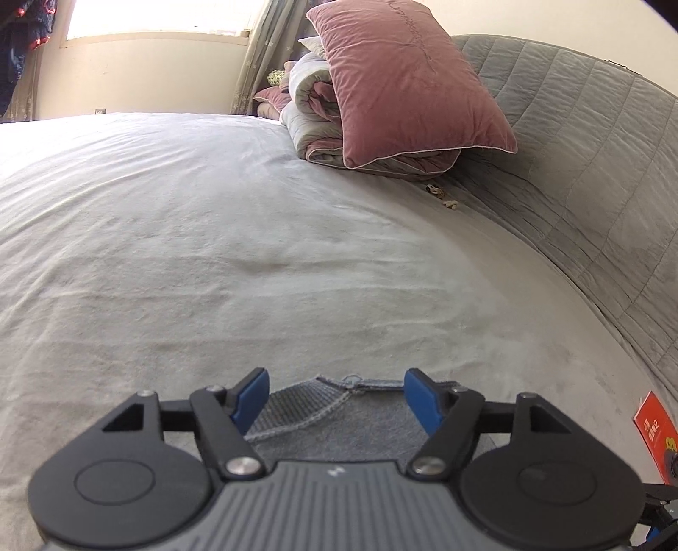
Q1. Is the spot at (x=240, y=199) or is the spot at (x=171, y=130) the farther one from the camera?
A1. The spot at (x=171, y=130)

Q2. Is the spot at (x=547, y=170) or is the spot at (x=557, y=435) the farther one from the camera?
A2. The spot at (x=547, y=170)

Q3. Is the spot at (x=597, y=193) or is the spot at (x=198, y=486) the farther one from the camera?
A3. The spot at (x=597, y=193)

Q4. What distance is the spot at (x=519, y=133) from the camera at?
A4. Roughly 678 millimetres

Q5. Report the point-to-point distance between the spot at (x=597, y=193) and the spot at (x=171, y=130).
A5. Roughly 1090 millimetres

